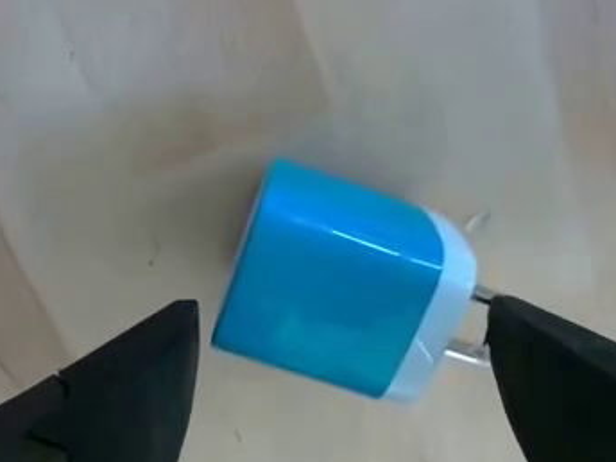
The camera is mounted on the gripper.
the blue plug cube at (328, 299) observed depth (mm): 101
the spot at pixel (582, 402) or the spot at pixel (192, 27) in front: spot at pixel (582, 402)
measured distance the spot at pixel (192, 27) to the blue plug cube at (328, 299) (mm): 60
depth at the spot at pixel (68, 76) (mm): 118
